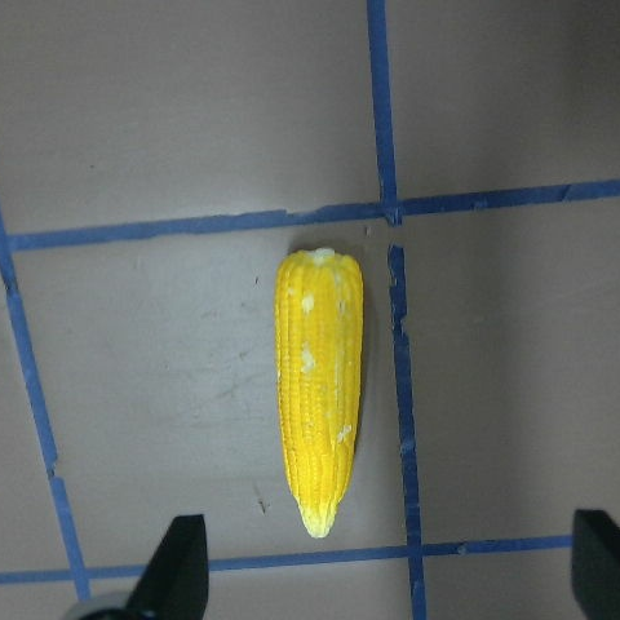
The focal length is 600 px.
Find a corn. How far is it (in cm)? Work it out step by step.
Pixel: (318, 291)
Endpoints: (278, 392), (358, 392)
Apparent size = 358 − 278 = 80 px
Actual size ≈ 4.6 cm
Distance from the camera = focal length × actual size ÷ apparent size = 600 × 4.6 ÷ 80 = 34.5 cm
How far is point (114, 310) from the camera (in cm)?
37.1
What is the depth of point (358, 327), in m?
0.338
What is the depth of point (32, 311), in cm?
37.2
